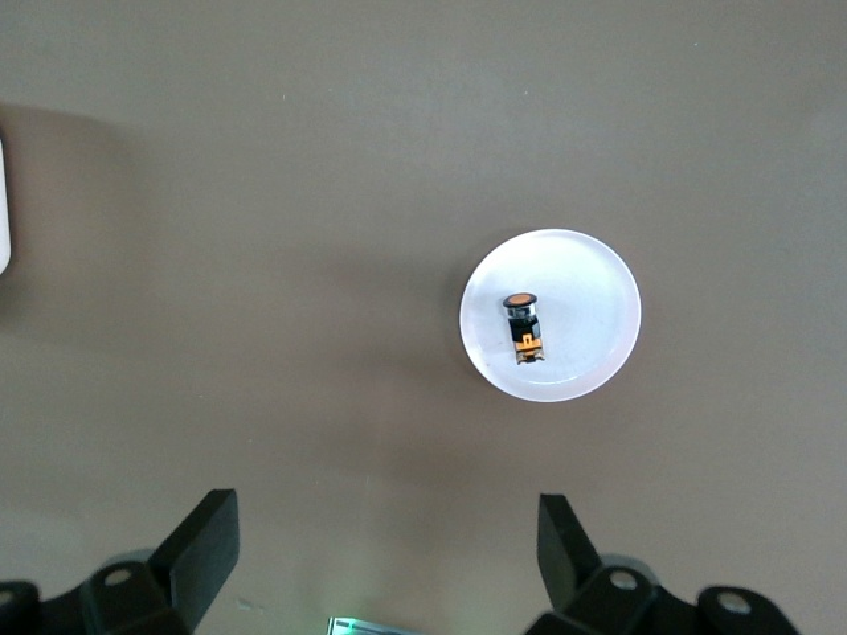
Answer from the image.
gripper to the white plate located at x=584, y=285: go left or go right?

Should be right.

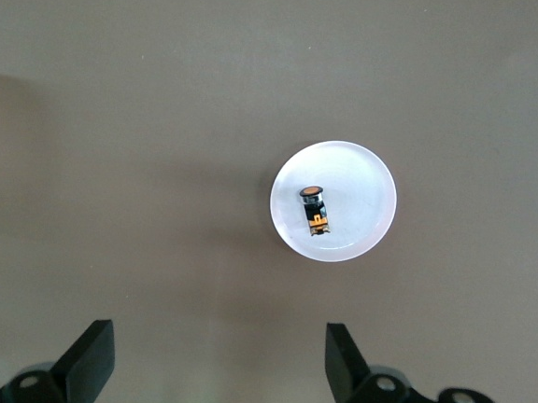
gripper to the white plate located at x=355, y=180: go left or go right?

Should be right.

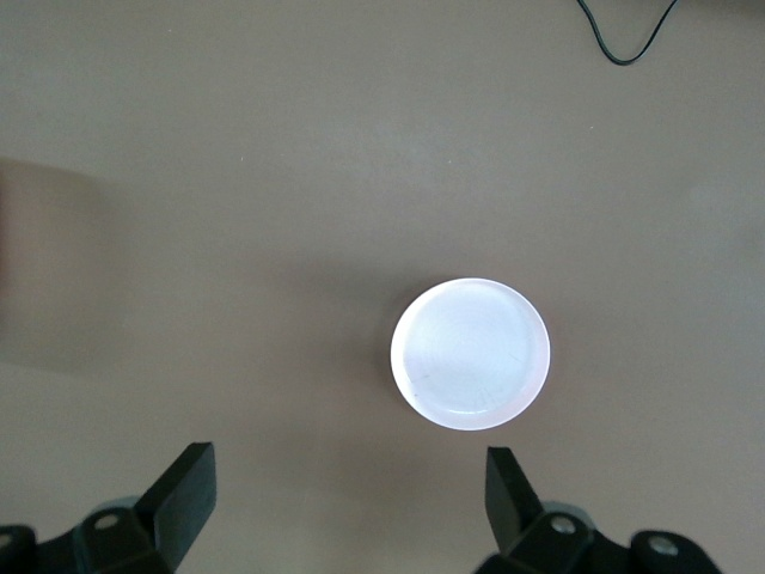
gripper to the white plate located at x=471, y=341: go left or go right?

Should be right.

